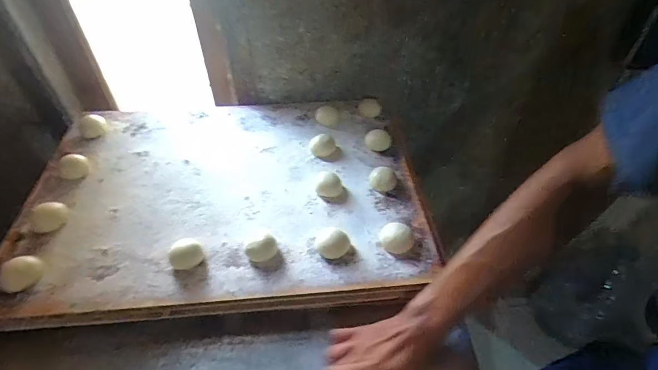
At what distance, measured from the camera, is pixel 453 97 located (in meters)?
0.834

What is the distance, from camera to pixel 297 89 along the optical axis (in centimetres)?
78.7

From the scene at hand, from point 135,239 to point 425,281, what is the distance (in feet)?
1.335

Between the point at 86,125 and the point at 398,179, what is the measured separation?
1.932 ft

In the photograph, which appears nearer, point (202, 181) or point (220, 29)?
point (202, 181)

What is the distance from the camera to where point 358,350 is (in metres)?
0.424

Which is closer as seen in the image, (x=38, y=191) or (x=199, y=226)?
(x=199, y=226)

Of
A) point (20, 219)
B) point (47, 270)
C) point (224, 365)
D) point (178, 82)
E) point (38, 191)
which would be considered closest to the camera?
point (224, 365)

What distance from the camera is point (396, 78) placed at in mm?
800

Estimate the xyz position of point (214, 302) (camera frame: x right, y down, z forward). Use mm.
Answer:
(-144, 148, 476)

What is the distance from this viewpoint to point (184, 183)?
61.6cm

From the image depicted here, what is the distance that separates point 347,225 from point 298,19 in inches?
15.48

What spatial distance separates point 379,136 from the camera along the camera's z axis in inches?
25.71

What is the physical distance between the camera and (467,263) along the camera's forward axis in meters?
0.424

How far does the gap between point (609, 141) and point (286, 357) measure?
40.8 centimetres

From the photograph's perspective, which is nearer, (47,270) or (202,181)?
(47,270)

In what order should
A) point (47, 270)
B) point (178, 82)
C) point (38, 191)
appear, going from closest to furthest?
point (47, 270) < point (38, 191) < point (178, 82)

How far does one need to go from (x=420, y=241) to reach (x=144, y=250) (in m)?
0.385

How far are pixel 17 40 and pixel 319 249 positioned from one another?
0.682m

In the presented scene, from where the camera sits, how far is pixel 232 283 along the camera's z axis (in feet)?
1.605

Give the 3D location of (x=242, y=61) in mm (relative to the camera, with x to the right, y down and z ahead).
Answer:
(-168, -239, 732)

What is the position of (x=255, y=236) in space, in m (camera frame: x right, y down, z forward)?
(-0.105, 0.073, 0.538)

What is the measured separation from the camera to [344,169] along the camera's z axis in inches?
24.84
